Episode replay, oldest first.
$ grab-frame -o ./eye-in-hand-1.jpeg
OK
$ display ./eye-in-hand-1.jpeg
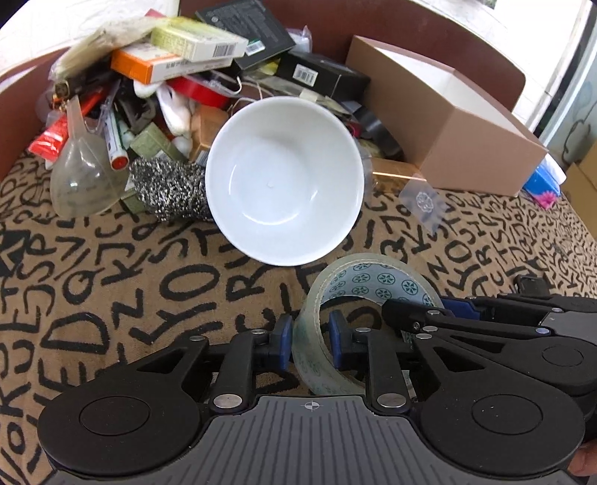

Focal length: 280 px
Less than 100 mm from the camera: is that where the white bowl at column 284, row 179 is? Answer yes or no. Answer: No.
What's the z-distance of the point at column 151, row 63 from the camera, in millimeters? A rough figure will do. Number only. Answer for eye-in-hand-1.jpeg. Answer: 161
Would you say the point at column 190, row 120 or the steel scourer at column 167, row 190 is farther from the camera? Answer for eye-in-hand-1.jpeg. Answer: point at column 190, row 120
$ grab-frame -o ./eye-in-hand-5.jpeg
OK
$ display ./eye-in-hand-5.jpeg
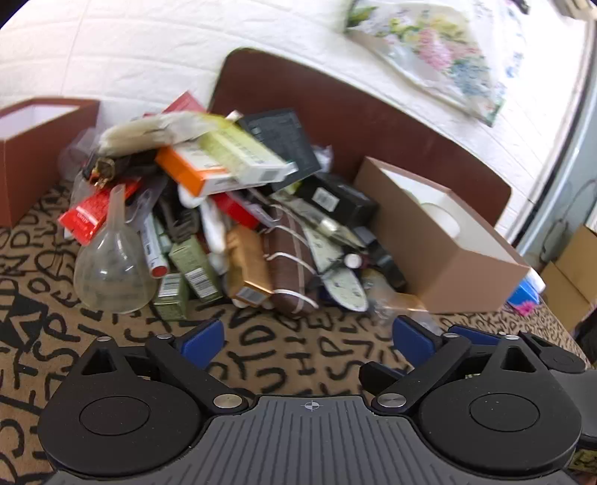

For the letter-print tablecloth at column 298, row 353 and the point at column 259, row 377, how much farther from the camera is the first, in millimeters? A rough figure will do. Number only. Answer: 35
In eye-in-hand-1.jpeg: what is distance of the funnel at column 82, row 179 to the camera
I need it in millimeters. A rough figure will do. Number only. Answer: 179
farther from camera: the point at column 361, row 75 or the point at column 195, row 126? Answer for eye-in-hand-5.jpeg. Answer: point at column 361, row 75
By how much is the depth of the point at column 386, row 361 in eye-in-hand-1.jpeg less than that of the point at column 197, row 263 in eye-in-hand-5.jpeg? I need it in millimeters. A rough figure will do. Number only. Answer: 153
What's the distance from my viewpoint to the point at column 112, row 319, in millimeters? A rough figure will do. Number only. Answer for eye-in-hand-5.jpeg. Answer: 189
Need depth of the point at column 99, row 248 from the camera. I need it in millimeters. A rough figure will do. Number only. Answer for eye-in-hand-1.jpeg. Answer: 177
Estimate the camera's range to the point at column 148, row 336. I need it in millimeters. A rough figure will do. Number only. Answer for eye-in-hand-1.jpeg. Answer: 149
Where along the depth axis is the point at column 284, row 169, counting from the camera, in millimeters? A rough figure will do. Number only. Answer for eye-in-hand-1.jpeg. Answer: 220
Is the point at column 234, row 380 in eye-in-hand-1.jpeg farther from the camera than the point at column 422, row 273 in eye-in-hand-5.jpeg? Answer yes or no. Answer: No.
